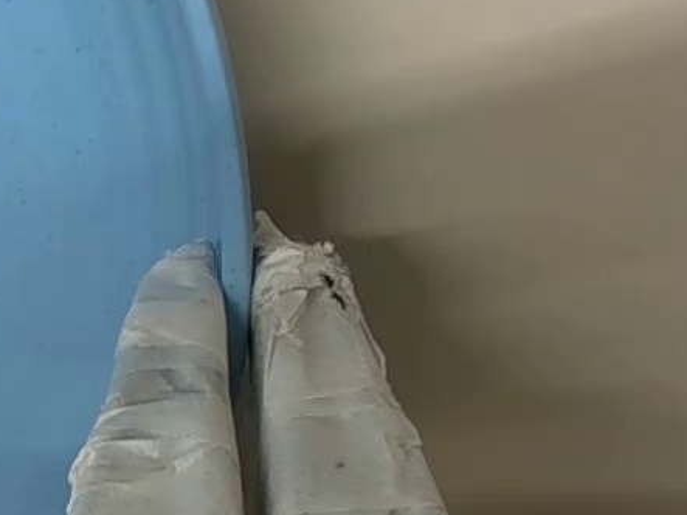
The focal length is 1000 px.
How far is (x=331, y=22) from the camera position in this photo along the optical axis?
14.9 centimetres

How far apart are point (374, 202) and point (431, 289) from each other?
0.016 m

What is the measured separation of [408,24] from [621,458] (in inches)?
2.87

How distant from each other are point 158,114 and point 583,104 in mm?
58

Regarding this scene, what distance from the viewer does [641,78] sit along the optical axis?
0.478ft

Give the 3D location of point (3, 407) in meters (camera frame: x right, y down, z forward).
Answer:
(-0.061, 0.027, 0.171)

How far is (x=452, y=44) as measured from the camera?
0.485 ft

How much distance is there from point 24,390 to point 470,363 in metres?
0.075

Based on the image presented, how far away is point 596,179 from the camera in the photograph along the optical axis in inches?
5.91

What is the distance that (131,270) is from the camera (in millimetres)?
152

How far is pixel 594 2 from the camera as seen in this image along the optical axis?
0.472 ft

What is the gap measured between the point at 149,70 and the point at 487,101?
48 millimetres

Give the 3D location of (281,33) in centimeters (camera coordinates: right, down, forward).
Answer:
(-1.0, -3.3, 15.0)

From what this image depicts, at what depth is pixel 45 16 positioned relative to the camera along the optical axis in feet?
0.466

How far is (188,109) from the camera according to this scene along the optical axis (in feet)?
0.458

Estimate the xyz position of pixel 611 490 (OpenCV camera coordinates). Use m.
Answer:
(0.040, 0.036, 0.163)

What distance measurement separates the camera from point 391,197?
15.5 centimetres

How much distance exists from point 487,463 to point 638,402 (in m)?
0.024
